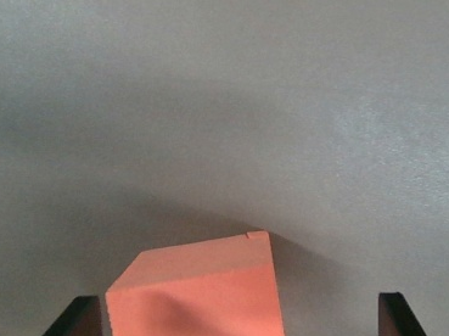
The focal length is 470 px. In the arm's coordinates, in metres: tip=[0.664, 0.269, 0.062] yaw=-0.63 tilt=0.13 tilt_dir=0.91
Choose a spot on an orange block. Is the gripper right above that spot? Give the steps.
Orange block: pixel (201, 334)
Spot straight below the gripper: (242, 288)
Offset right in the image ≈ -0.015 m
Offset up in the image ≈ -0.016 m
Image right, in the arm's axes = (cos(yaw), sin(yaw)) = (cos(-0.63), sin(-0.63)) = (0.808, -0.589)
Image up, in the arm's axes = (-sin(yaw), cos(yaw)) = (0.589, 0.808)
Move = offset right × image right + offset up × image up = -0.015 × (0.808, -0.589) + (-0.016) × (0.589, 0.808) = (-0.022, -0.004) m
New position = tip + move = (0.664, 0.269) + (-0.022, -0.004) = (0.642, 0.265) m
Distance to move = √((-0.022)² + (-0.004)²) = 0.022 m
Lined up (within 0.02 m)? 0.022 ≥ 0.02, so no
